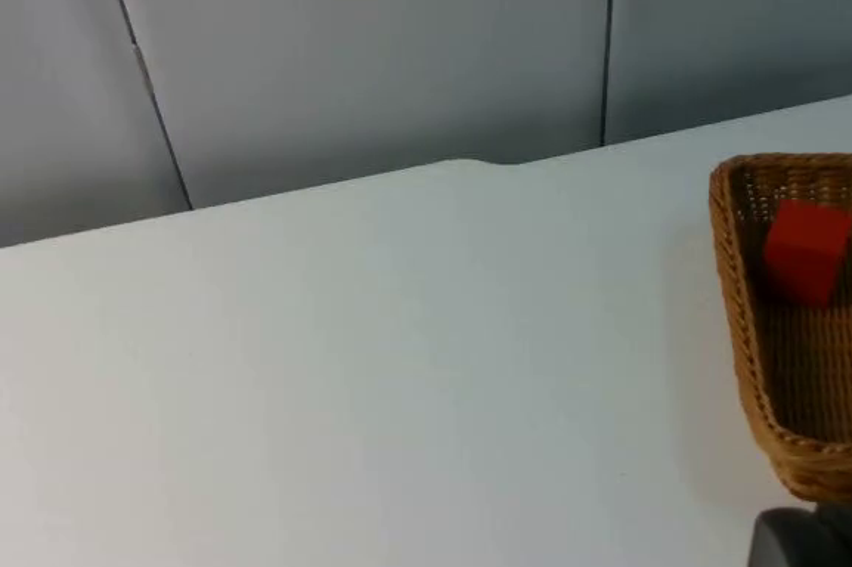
estimated width of the cube at column 806, row 251:
5.1 centimeters
the basket at column 733, row 278 range from camera:
59.2 centimeters
